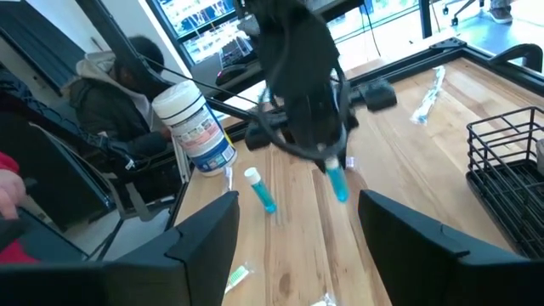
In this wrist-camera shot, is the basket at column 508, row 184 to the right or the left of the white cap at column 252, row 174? right
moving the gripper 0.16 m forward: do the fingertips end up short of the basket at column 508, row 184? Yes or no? Yes.
